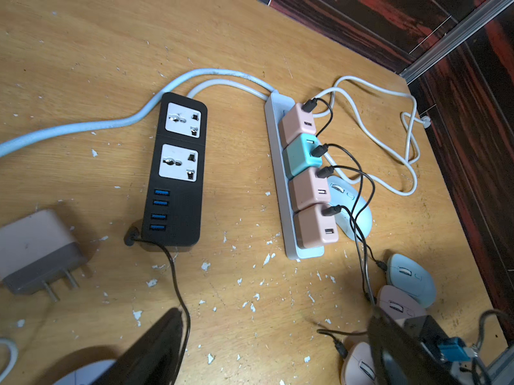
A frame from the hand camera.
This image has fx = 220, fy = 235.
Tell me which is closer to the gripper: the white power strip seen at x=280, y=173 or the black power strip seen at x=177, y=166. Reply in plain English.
The black power strip is nearer.
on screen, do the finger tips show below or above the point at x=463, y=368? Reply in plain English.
The finger tips appear above the point at x=463, y=368 in the photo.
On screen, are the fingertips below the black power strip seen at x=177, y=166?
Yes.
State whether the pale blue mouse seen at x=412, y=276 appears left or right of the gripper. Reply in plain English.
I'm going with right.
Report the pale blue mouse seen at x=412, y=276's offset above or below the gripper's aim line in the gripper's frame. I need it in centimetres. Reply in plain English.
The TCP, moving up or down in the tool frame to center on the pale blue mouse seen at x=412, y=276, needs to go 17.1 cm down.
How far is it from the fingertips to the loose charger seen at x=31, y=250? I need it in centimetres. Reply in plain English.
Around 18.2 cm to the loose charger seen at x=31, y=250.
